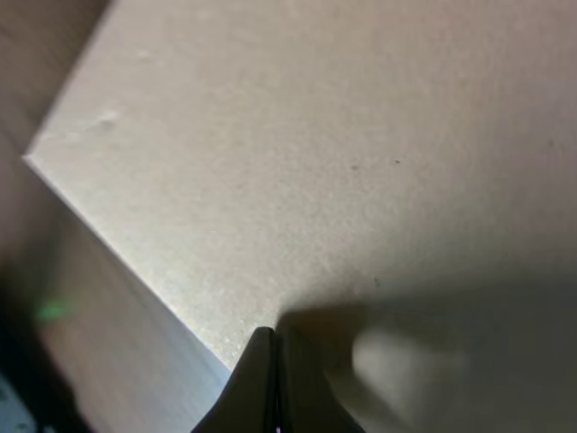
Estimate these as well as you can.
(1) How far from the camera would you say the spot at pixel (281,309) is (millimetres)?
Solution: 102 millimetres.
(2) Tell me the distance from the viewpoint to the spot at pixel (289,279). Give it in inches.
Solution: 4.0 inches.
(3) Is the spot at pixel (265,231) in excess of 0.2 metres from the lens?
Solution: No.
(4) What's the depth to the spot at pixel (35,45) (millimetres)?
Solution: 296 millimetres.
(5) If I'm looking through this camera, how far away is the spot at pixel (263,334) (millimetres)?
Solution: 87 millimetres.
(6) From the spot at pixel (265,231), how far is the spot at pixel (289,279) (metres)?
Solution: 0.014 metres.
